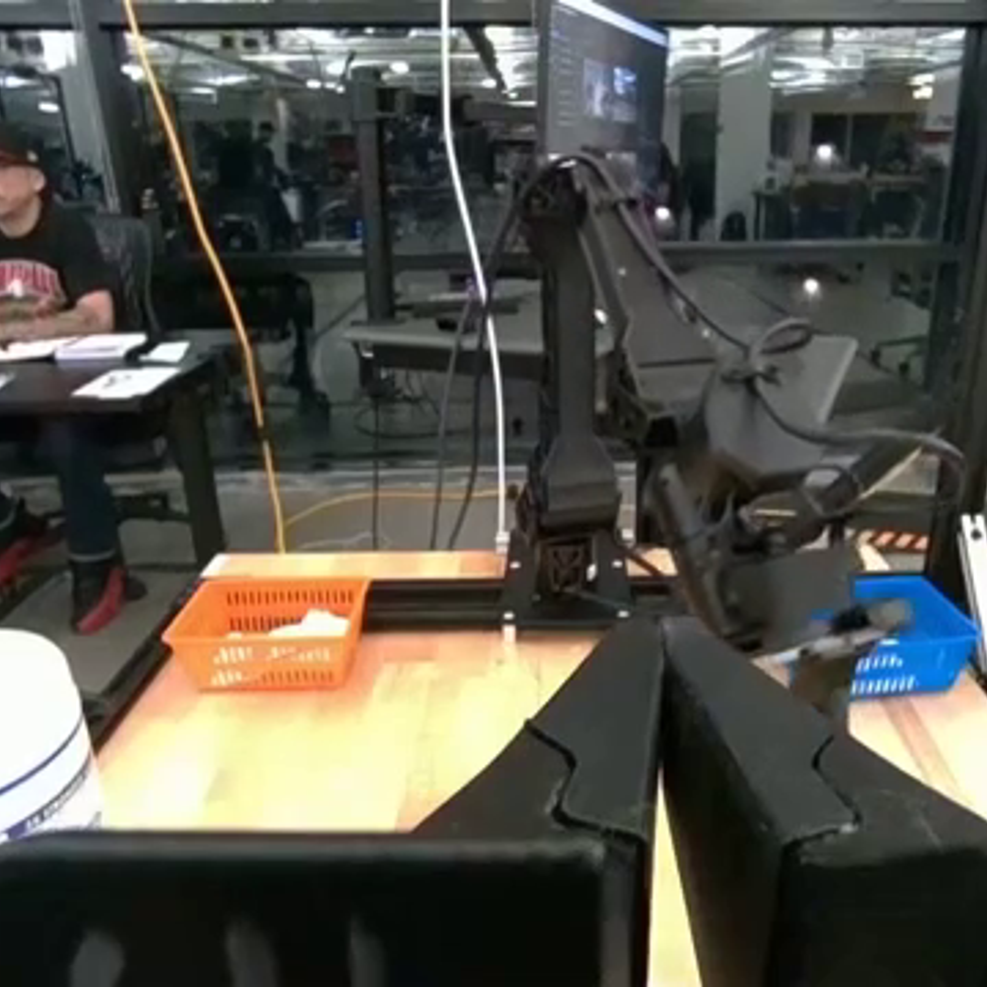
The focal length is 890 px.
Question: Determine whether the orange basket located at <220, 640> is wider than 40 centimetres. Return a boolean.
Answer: False

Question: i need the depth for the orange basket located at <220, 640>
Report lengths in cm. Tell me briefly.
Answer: Looking through the camera, the orange basket located at <220, 640> is about 74 centimetres away.

